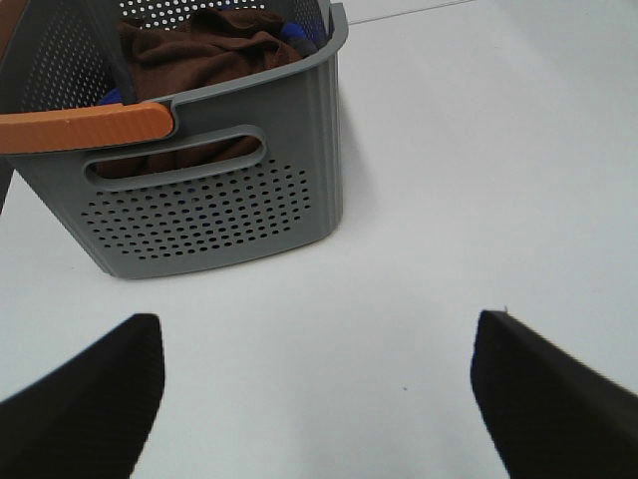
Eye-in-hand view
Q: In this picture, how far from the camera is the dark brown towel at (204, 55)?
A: 45.7 cm
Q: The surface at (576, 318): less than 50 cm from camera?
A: Yes
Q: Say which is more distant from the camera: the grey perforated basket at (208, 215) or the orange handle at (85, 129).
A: The grey perforated basket
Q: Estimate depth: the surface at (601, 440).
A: 7.2 cm
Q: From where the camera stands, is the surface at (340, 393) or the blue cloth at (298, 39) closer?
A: The surface at (340, 393)
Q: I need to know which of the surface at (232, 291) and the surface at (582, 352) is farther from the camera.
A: The surface at (232, 291)
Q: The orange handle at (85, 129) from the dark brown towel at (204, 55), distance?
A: 19.1 cm
